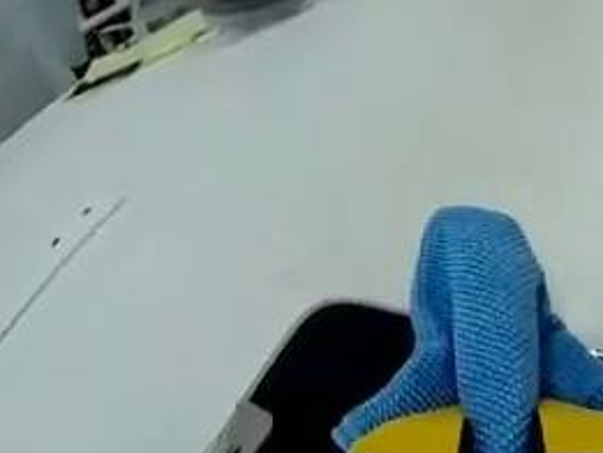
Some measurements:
By how much does the camera's distance to the spot at pixel (340,276) exceed its distance to the spot at pixel (597,253) (inches)? Just the number. Answer: 1.8
By how much does the camera's distance to the spot at pixel (197,183) exceed its distance to the spot at pixel (430,394) (inches)? Just the number. Answer: 7.9
By how much does the camera's distance to the spot at pixel (100,340) exceed its distance to the spot at pixel (202,370) (inches)? Just the number. Answer: 1.6
Find the real distance, not the image one, between the spot at pixel (202,370) and the spot at pixel (197,183). (in inches) Just the number. Answer: 5.9
I want to know how far the spot at pixel (597,253) is from the spot at pixel (430,394). (in inches) Just the number. Answer: 3.7
How far away does the spot at pixel (493,253) sit from the point where this was shot (inches)? Just the number. Answer: 4.8
